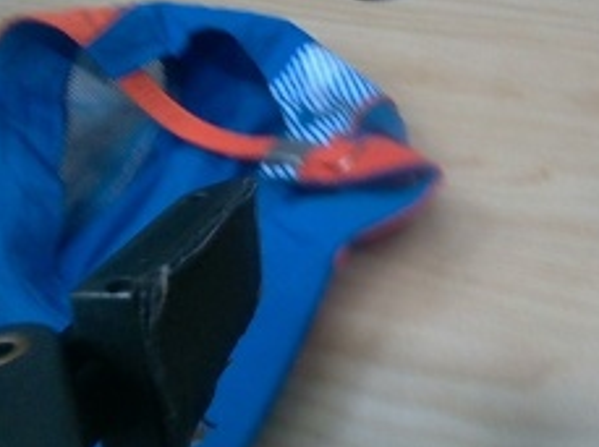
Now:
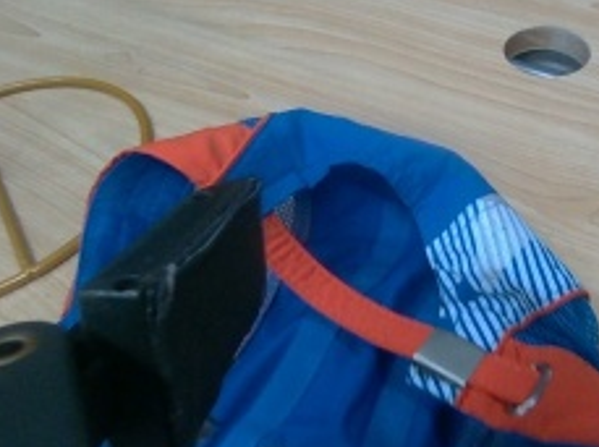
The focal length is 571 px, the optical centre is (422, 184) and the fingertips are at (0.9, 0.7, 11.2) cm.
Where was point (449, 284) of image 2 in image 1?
[290, 111]
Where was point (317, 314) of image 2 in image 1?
[186, 144]
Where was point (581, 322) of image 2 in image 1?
[391, 120]
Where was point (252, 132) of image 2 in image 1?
[122, 14]
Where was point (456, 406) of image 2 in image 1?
[299, 178]
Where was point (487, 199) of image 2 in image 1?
[312, 44]
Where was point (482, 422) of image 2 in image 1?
[317, 184]
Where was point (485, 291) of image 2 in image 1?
[318, 111]
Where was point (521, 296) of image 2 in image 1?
[344, 107]
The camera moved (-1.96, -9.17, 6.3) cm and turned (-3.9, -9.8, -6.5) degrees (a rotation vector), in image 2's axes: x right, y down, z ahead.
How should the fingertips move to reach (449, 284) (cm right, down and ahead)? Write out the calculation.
Same point in image 1: (290, 111)
Lens distortion: small
With the camera's turn undone = (290, 111) rotated by (3.9, 9.8, 6.5) degrees = (400, 64)
Parallax in y = 64 − 284 = -220 px
Pixels from centre = 64 − 184 = -120 px
Depth = (focal length × move down − pixels from centre × move ahead) ÷ parallax = (571 × (-9.17) − (-120) × 6.3) ÷ (-220) = (-5236.07 − (-756)) ÷ (-220) = -4480.07 ÷ (-220) = 20.4 cm
Right of the camera = (x − centre x) × depth ÷ focal length = (449 − 422) × 20.4 ÷ 571 = 1.0 cm
Down from the camera = (y − centre y) × depth ÷ focal length = (284 − 184) × 20.4 ÷ 571 = 3.6 cm
Offset = (right, down, depth) − fingertips = (1.0, 3.6, 20.4) − (0.9, 0.7, 11.2) = (0.1, 2.9, 9.2) cm
If I closed now, would that point be between the fingertips? no
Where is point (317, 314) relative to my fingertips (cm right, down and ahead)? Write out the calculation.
Same point in image 1: (186, 144)
Lens distortion: small
With the camera's turn undone = (186, 144) rotated by (3.9, 9.8, 6.5) degrees = (300, 88)
Parallax in y = 88 − 314 = -226 px
Pixels from centre = 88 − 184 = -96 px
Depth = (focal length × move down − pixels from centre × move ahead) ÷ parallax = (571 × (-9.17) − (-96) × 6.3) ÷ (-226) = (-5236.07 − (-604.8)) ÷ (-226) = -4631.27 ÷ (-226) = 20.5 cm
Right of the camera = (x − centre x) × depth ÷ focal length = (317 − 422) × 20.5 ÷ 571 = -3.8 cm
Down from the camera = (y − centre y) × depth ÷ focal length = (314 − 184) × 20.5 ÷ 571 = 4.7 cm
Offset = (right, down, depth) − fingertips = (-3.8, 4.7, 20.5) − (0.9, 0.7, 11.2) = (-4.7, 4.0, 9.3) cm
If I closed now, would that point be between the fingertips? no
